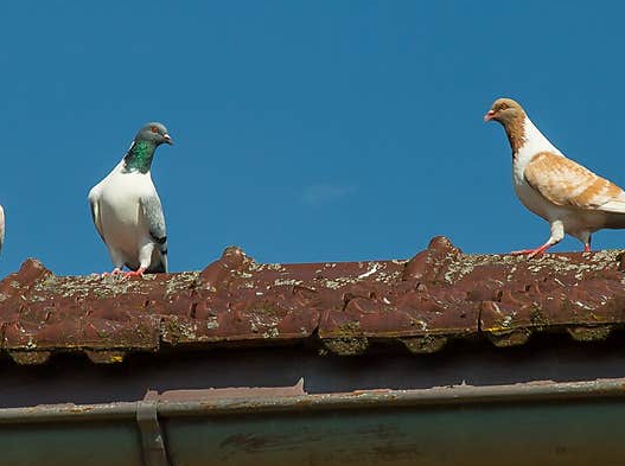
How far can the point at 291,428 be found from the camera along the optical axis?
22.3ft

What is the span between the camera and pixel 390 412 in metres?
6.68

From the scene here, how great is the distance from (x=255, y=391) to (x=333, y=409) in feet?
1.05

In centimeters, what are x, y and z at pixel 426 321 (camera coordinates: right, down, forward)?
(25, 19, 698)

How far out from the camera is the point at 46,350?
7305mm

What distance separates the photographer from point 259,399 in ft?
22.5

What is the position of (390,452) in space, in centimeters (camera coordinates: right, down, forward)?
(16, 45, 671)

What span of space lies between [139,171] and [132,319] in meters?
7.99

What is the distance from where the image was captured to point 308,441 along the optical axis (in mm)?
6781

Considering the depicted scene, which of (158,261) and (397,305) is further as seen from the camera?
(158,261)

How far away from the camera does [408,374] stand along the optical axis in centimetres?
694

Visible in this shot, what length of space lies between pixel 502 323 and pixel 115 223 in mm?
8280

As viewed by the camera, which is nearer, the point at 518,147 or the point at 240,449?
the point at 240,449

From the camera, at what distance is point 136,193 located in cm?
1501

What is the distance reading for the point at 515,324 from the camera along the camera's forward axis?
22.4ft

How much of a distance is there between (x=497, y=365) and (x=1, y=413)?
1.08m

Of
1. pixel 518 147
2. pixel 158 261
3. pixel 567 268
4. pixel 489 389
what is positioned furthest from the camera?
pixel 158 261

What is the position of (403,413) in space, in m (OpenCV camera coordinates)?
(0.19, 0.37, 6.67)

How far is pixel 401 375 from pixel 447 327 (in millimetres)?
147

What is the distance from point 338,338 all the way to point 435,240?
5.66 feet

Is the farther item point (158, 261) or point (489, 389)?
point (158, 261)

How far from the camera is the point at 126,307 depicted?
765cm

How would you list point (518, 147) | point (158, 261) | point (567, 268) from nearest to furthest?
1. point (567, 268)
2. point (518, 147)
3. point (158, 261)
